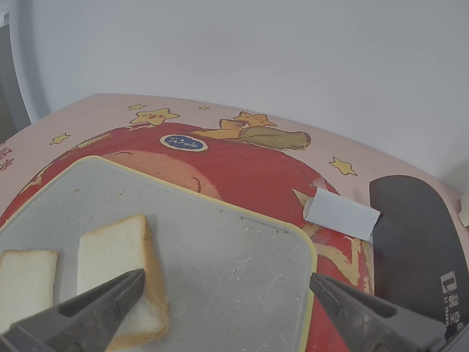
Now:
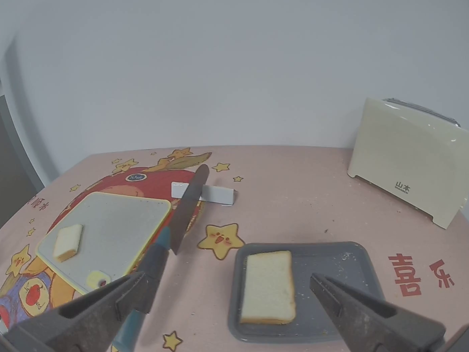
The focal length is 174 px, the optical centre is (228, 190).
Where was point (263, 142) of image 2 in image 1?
[369, 141]
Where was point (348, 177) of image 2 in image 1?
[460, 223]
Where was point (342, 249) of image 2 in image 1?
out of view
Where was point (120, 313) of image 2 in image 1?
on the gripper
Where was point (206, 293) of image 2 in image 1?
out of view
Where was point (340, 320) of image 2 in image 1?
on the gripper
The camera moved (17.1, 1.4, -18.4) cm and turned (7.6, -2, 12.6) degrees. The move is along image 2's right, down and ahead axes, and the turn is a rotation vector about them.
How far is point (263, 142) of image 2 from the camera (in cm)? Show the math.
Same point in image 1: (369, 141)
Lens distortion: too large to triangulate
Estimated depth: about 47.2 cm
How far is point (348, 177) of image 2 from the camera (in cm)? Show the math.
Same point in image 1: (460, 223)
Lens distortion: too large to triangulate
Estimated depth: about 31.4 cm
